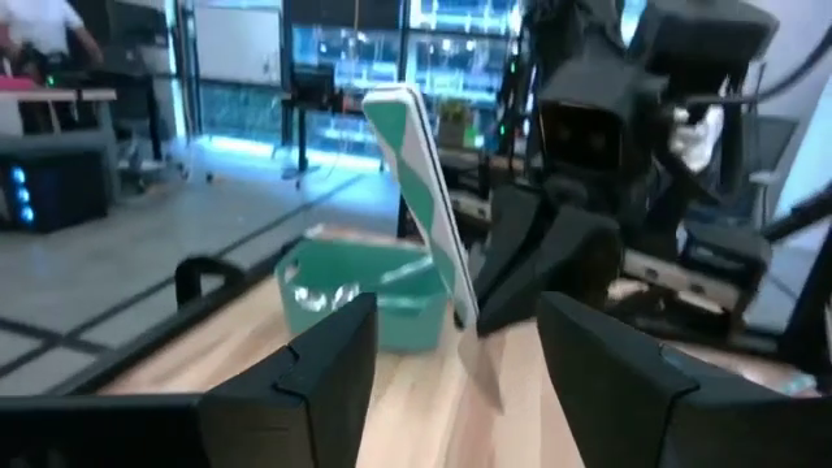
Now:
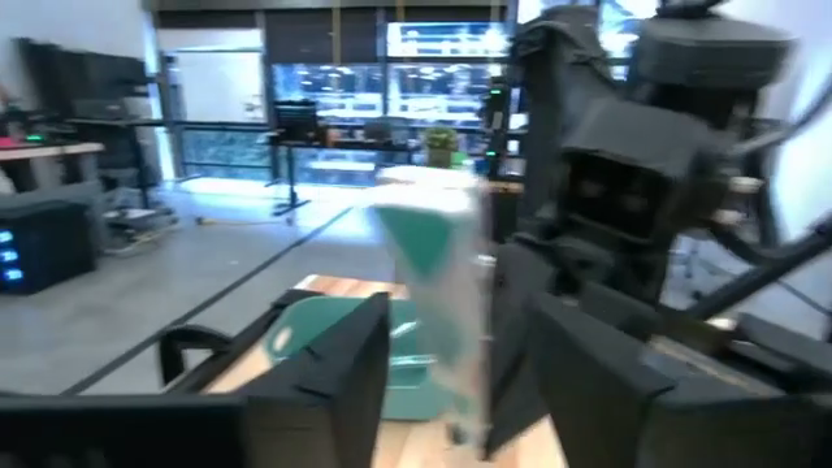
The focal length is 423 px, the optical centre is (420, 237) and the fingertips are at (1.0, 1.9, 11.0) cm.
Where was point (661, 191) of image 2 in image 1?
[617, 131]
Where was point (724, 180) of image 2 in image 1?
[670, 118]
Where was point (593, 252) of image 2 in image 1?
[569, 186]
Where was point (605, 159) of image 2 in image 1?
[571, 107]
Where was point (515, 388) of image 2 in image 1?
[502, 288]
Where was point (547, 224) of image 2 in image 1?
[537, 170]
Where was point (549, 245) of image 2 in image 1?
[541, 188]
